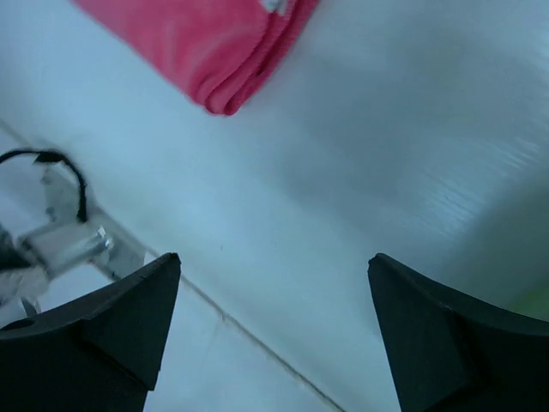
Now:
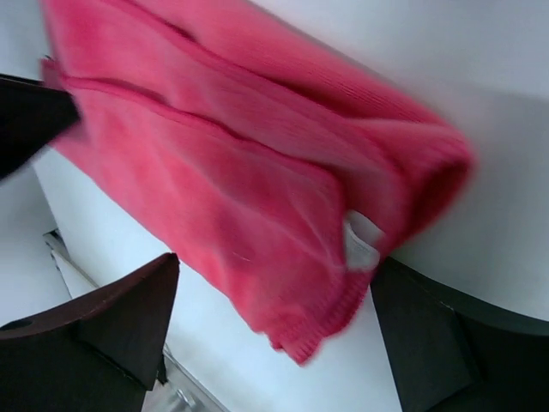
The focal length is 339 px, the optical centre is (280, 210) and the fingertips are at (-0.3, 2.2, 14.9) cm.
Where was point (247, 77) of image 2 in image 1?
out of view
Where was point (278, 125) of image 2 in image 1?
out of view
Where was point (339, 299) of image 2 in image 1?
[261, 41]
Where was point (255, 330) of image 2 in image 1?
[190, 96]
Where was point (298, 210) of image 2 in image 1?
out of view
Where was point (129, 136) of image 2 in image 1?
out of view
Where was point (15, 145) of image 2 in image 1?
out of view
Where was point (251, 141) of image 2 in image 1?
out of view
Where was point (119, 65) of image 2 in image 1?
out of view
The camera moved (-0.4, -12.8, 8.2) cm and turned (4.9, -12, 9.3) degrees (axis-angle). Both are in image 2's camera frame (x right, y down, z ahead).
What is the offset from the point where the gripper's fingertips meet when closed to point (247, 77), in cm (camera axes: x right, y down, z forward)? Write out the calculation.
In image 1: out of view, so can't triangulate
Estimated depth ≈ 13.0 cm
Right of the camera = (x - centre x) * depth / focal length = (247 - 280) * 13.0 / 339 = -1.3 cm
Down from the camera = (y - centre y) * depth / focal length = (77 - 210) * 13.0 / 339 = -5.1 cm
From the fingertips = (right, down, depth) - fingertips = (-1.3, -5.1, 13.0) - (-0.3, 2.2, 14.9) = (-1.0, -7.3, -1.9) cm
Between the fingers? no
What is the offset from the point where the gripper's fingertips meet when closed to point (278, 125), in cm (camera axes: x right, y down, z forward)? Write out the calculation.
In image 1: out of view, so can't triangulate
Estimated depth ≈ 12.9 cm
Right of the camera = (x - centre x) * depth / focal length = (278 - 280) * 12.9 / 339 = -0.1 cm
Down from the camera = (y - centre y) * depth / focal length = (125 - 210) * 12.9 / 339 = -3.2 cm
From the fingertips = (right, down, depth) - fingertips = (-0.1, -3.2, 12.9) - (-0.3, 2.2, 14.9) = (0.2, -5.4, -2.0) cm
Between the fingers? no
